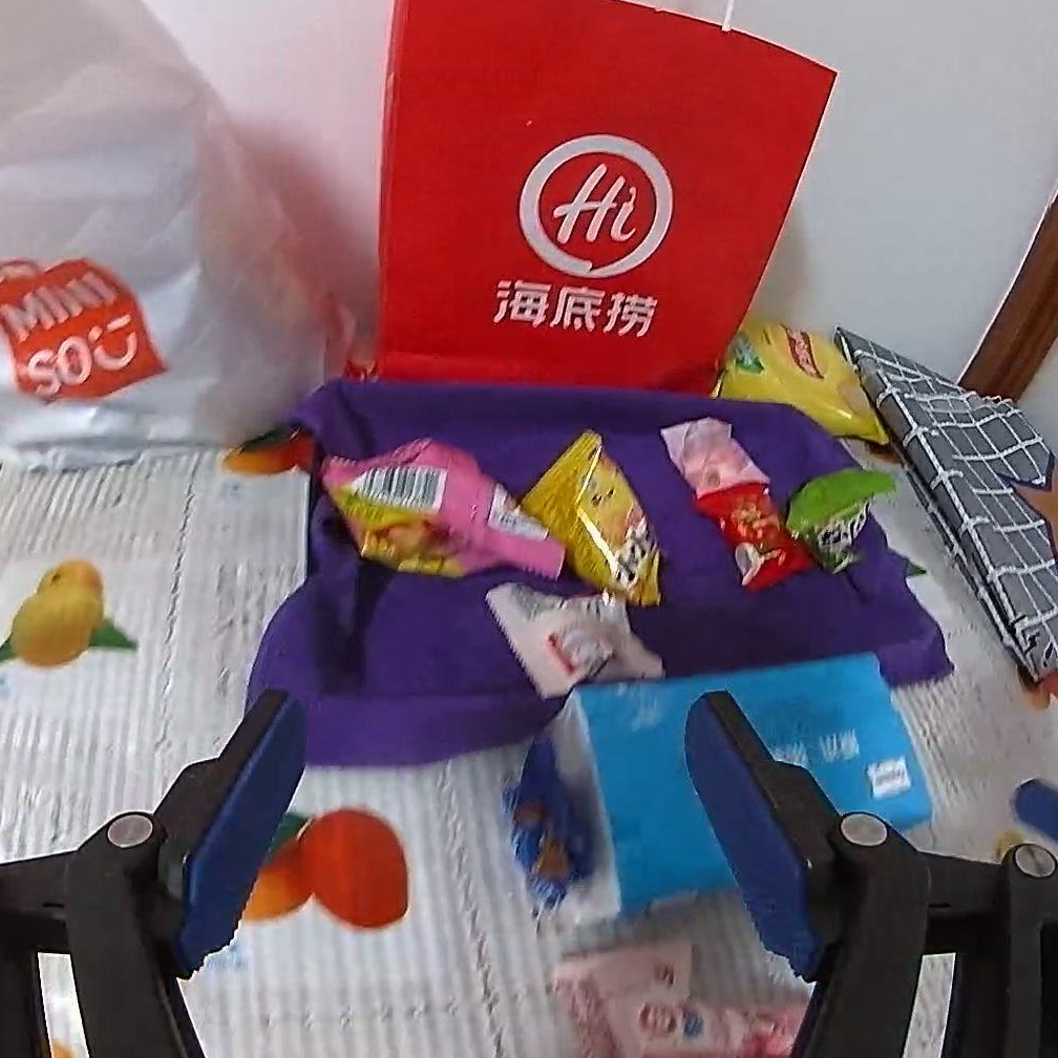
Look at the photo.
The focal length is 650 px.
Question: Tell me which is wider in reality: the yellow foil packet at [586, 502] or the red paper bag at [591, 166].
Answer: the red paper bag

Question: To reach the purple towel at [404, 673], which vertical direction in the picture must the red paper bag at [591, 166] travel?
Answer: down

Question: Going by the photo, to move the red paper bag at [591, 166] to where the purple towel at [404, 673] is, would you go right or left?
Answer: left

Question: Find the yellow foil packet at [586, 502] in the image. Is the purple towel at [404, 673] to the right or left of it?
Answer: left

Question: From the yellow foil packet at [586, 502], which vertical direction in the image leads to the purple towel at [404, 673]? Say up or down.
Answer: down

